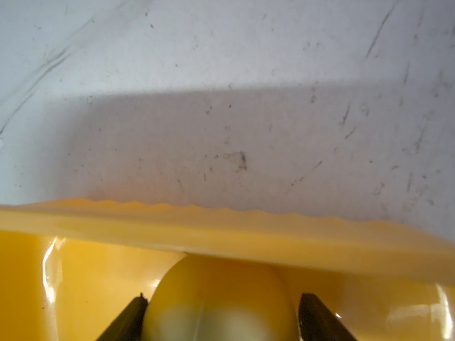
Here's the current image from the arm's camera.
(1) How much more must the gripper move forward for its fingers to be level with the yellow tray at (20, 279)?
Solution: about 0.032 meters
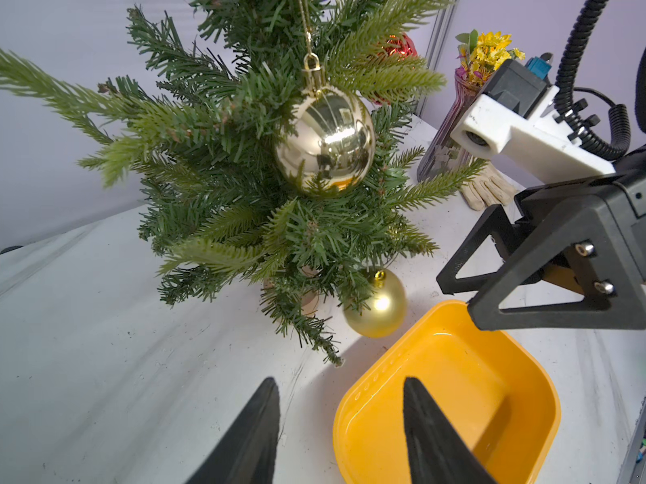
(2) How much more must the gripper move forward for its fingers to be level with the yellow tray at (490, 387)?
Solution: about 0.177 meters
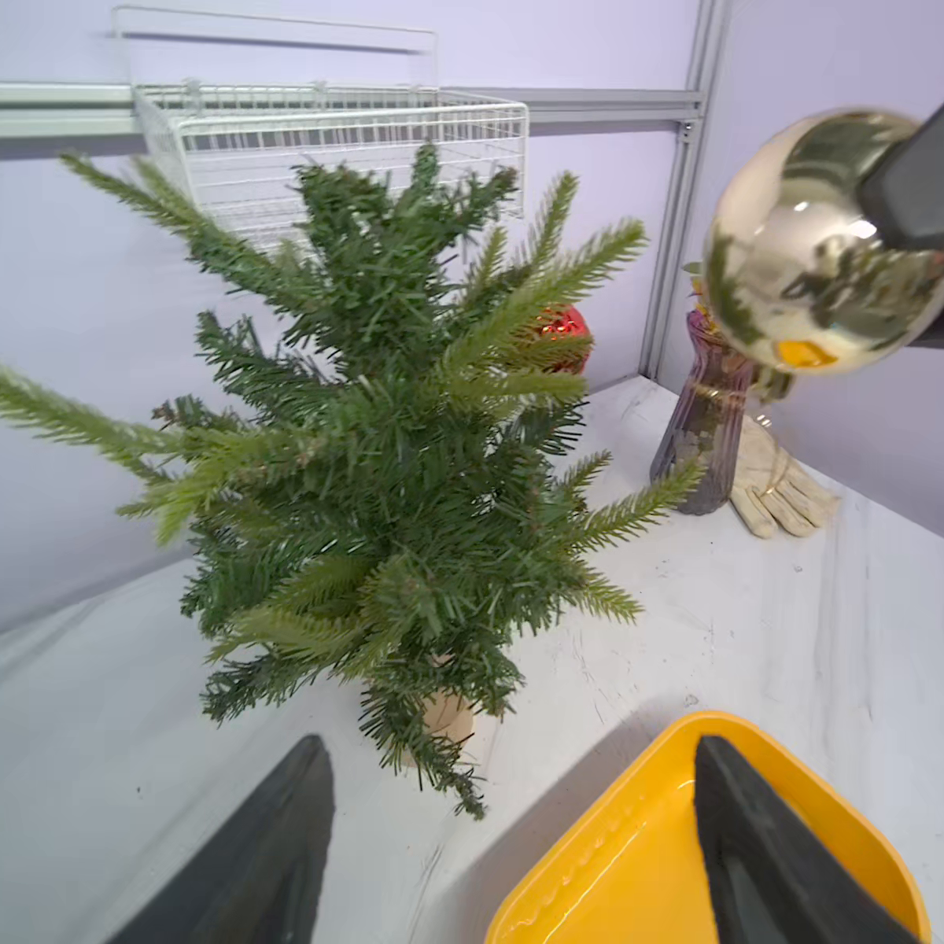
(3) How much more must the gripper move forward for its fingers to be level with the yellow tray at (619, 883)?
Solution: about 0.136 meters
